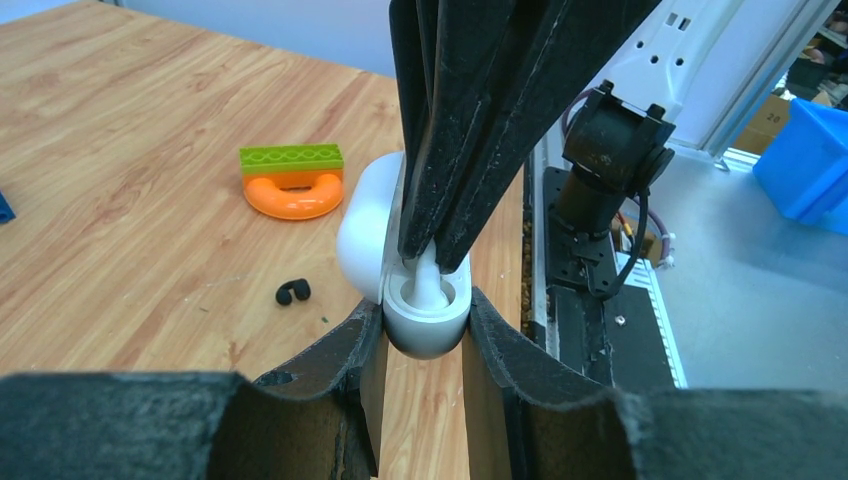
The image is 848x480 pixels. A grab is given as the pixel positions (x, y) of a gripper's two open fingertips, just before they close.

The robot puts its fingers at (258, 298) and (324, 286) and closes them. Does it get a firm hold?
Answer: Yes

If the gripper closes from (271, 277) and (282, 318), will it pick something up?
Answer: No

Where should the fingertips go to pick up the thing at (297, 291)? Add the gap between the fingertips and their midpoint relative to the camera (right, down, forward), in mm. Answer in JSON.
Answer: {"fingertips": [[288, 275], [298, 313]], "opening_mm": 39, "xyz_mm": [-109, 39, 340]}

